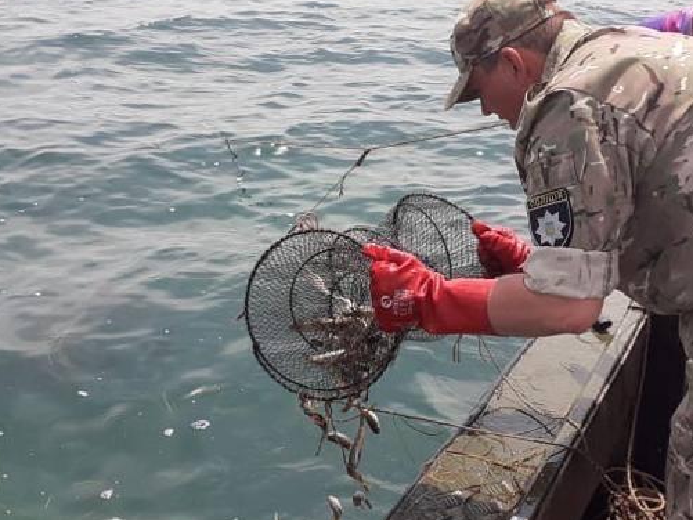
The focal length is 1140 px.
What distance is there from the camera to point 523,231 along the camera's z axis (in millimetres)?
8692

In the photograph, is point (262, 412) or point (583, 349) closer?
point (583, 349)

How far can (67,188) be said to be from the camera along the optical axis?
915 cm

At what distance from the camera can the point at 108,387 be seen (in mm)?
6566

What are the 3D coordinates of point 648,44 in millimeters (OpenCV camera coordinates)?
(735, -524, 2761)

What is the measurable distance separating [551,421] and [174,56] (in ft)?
31.2

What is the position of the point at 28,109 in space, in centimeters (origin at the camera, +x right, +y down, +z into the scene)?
(-304, -143, 1094)

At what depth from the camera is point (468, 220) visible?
429cm

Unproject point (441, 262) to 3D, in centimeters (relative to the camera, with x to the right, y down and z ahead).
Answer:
(36, 1, 427)

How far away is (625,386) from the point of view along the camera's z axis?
440cm

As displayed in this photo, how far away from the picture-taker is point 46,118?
1075 cm

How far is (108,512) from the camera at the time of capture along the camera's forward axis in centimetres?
563

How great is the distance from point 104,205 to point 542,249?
669 cm

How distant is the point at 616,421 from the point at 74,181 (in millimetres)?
6051

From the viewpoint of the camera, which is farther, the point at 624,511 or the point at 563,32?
the point at 624,511

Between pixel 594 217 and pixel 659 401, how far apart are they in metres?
2.25

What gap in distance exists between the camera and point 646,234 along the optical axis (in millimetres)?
2821

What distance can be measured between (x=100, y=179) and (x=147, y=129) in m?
1.39

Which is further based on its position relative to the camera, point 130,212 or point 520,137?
point 130,212

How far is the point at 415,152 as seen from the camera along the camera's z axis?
10029mm

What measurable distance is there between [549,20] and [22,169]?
24.1 feet

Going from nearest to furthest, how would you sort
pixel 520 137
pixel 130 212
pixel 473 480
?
pixel 520 137
pixel 473 480
pixel 130 212

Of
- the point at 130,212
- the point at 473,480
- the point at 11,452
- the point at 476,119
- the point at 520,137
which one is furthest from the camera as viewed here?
the point at 476,119
